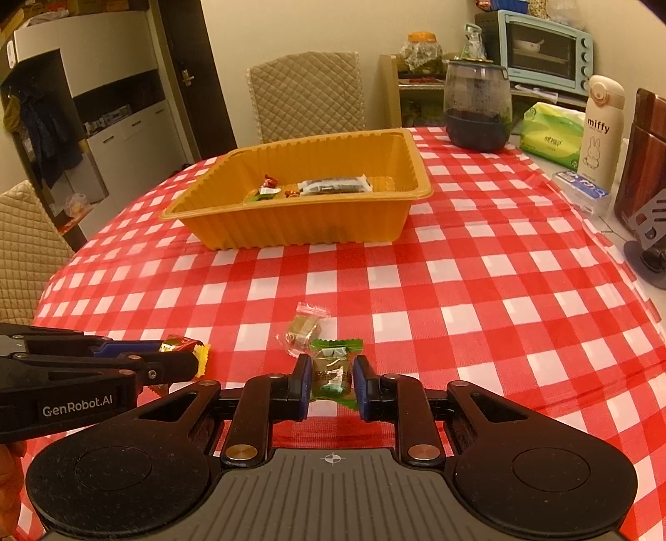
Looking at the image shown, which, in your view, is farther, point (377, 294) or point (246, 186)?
point (246, 186)

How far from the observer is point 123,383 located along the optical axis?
0.102 m

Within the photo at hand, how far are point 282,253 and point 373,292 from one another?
0.359ft

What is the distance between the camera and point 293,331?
0.226 meters

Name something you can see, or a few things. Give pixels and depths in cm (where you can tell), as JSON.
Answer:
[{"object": "clear-wrapped brown sweet", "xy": [304, 329]}, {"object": "green wrapped candy", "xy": [333, 368], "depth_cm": 13.4}, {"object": "green tissue pack", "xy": [550, 135], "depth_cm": 40.6}, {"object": "white flask", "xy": [600, 129]}, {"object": "orange tray", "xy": [300, 225], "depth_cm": 29.1}, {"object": "dark glass jar", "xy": [477, 108]}]

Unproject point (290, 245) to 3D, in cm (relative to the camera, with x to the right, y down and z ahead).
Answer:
(-4.3, -4.4, 31.9)

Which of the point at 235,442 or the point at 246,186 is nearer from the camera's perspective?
the point at 235,442

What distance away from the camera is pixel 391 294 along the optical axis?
252mm

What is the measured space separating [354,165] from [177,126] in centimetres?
304.1

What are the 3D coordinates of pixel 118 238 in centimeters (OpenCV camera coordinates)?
(-35.7, -8.2, 42.9)

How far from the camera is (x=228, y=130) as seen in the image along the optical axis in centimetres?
274.1

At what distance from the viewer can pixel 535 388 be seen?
0.168 meters

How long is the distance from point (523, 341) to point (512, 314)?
0.026 m

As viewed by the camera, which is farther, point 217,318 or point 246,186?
point 246,186

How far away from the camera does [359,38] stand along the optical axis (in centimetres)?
99.3

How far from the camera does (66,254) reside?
0.762 m

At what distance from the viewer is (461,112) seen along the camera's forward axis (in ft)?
1.388

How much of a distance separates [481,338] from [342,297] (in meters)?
0.116
